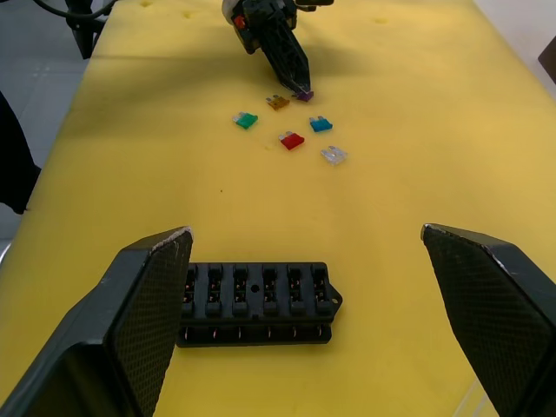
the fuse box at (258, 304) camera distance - 18.7 cm.
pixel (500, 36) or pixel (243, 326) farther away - Pixel (500, 36).
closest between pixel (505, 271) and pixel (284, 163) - Pixel (505, 271).
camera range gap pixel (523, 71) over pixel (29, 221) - 15.6 cm.
